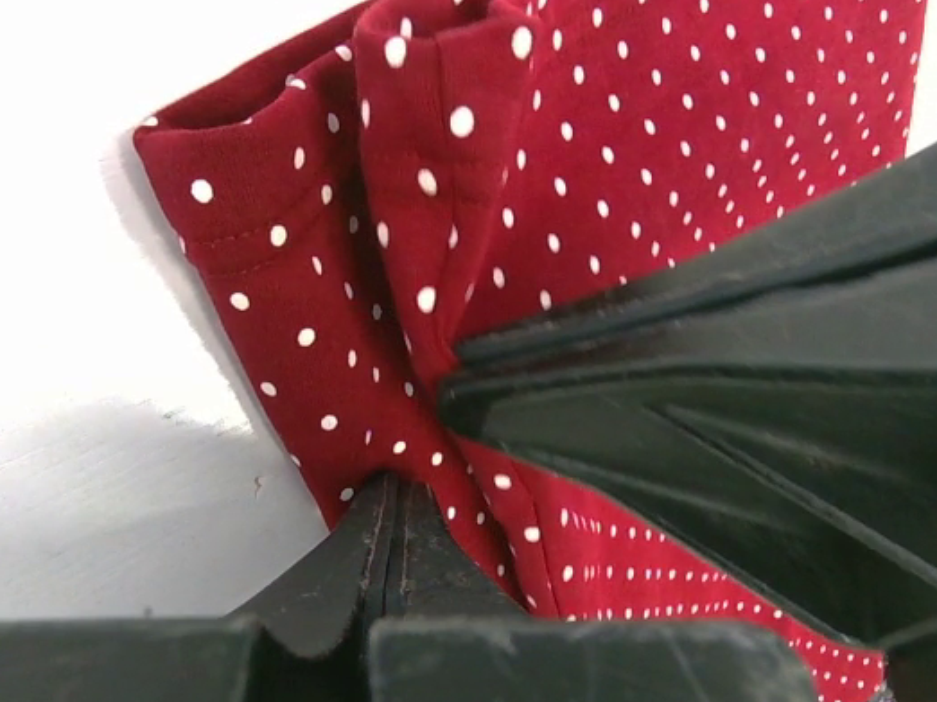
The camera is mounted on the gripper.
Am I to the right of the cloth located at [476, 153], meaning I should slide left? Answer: No
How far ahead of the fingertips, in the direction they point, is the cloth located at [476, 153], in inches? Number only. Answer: 0.7
